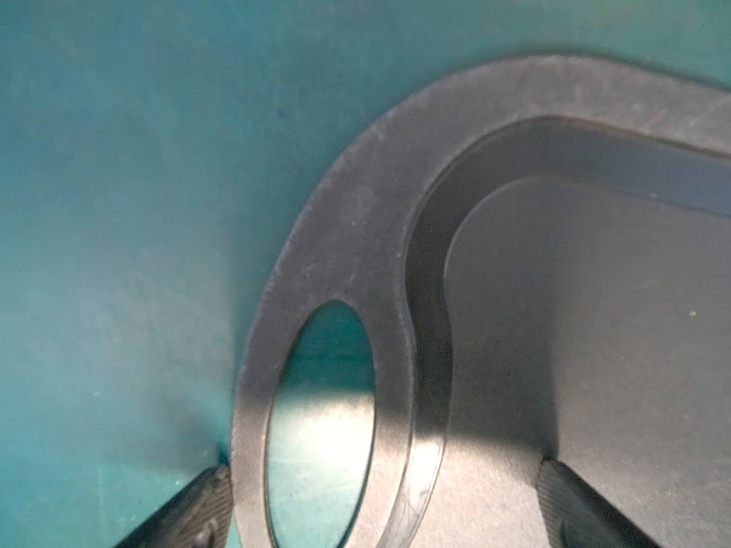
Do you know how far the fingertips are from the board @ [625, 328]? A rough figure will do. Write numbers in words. three inches
